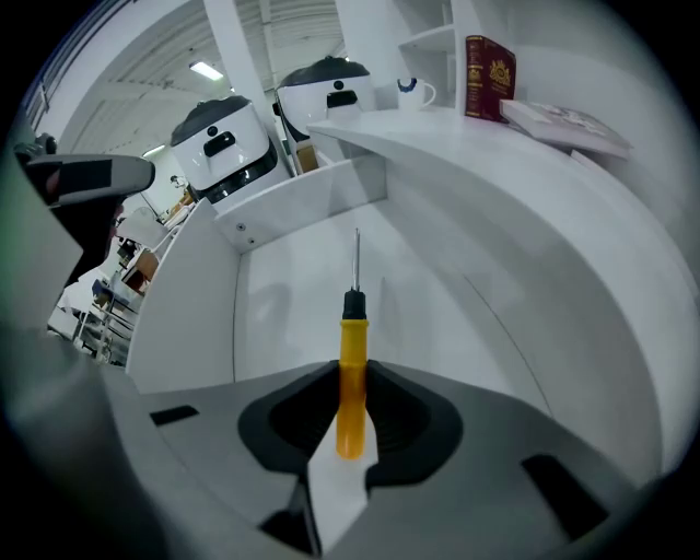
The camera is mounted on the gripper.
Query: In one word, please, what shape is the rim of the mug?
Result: Round
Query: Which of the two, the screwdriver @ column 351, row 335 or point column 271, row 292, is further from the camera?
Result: point column 271, row 292
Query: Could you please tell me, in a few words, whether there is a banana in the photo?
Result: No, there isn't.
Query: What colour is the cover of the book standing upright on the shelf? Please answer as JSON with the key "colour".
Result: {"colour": "dark red"}
